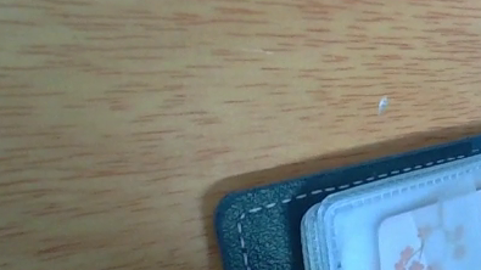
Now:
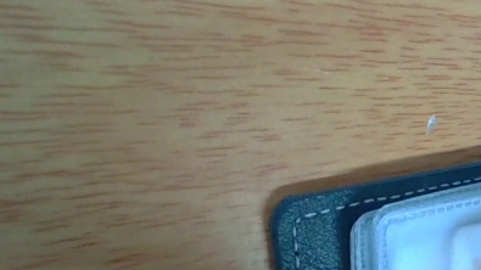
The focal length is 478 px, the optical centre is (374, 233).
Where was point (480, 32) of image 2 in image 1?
[431, 10]
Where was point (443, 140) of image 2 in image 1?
[396, 122]
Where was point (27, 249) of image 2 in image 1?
out of view
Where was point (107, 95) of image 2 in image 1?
[26, 76]
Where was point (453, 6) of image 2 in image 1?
out of view
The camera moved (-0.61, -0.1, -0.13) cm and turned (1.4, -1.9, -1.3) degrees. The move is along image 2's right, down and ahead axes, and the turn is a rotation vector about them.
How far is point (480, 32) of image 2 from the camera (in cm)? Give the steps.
Same point in image 1: (431, 10)
Lens distortion: small
Corrected for the turn = (431, 10) rotated by (-1.4, 1.9, 1.3) degrees = (451, 25)
Shift in x = 451 − 480 = -29 px
Pixels from centre = 451 − 374 = 77 px
Depth = (focal length × move right − pixels from centre × move ahead) ÷ shift = (478 × (-0.61) − 77 × (-0.13)) ÷ (-29) = (-291.58 − (-10.01)) ÷ (-29) = -281.57 ÷ (-29) = 9.7 cm
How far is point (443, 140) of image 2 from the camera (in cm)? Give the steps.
Same point in image 1: (396, 122)
Lens distortion: small
Corrected for the turn = (396, 122) rotated by (-1.4, 1.9, 1.3) degrees = (414, 135)
Shift in x = 414 − 443 = -29 px
Pixels from centre = 414 − 374 = 40 px
Depth = (focal length × move right − pixels from centre × move ahead) ÷ shift = (478 × (-0.61) − 40 × (-0.13)) ÷ (-29) = (-291.58 − (-5.2)) ÷ (-29) = -286.38 ÷ (-29) = 9.9 cm
